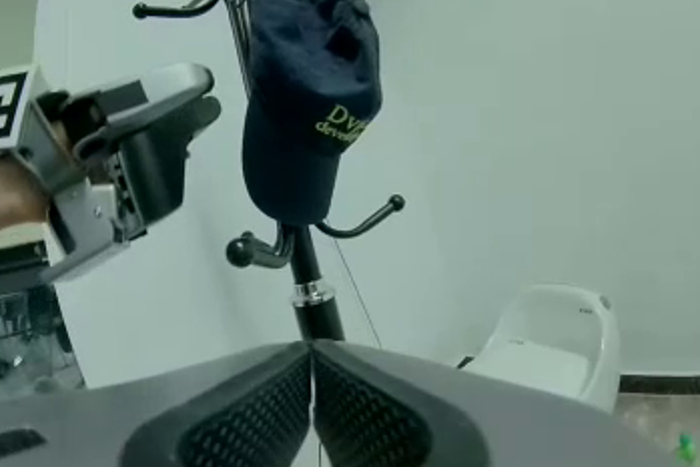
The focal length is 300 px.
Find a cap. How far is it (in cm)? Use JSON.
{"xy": [313, 37], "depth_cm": 25.8}
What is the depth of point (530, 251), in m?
1.087
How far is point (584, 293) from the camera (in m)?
0.724
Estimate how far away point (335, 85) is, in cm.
24.4
